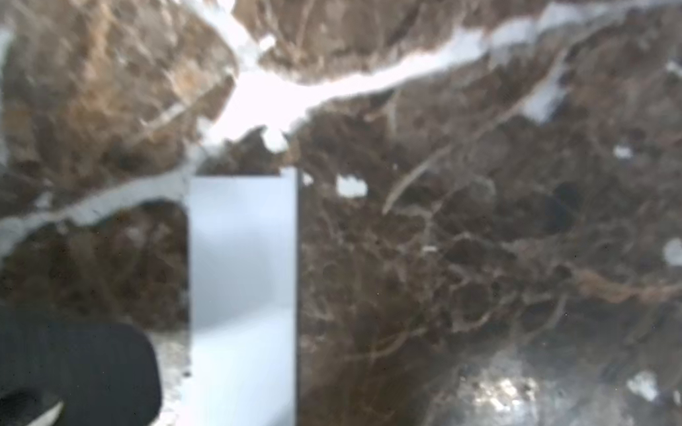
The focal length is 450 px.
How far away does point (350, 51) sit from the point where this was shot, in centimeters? approx. 10.0 centimeters
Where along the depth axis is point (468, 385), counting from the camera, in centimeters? approx. 9.9 centimeters
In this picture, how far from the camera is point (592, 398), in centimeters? approx. 9.8 centimeters
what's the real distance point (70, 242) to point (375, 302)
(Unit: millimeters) approx. 74 millimeters
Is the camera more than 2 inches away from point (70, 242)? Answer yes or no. yes
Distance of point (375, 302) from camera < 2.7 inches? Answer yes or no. no
